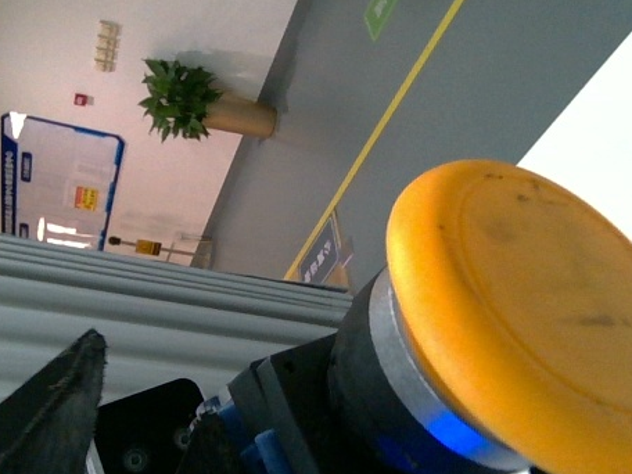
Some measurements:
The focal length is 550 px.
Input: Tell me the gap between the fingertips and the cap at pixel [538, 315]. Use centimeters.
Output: 5.3 centimeters
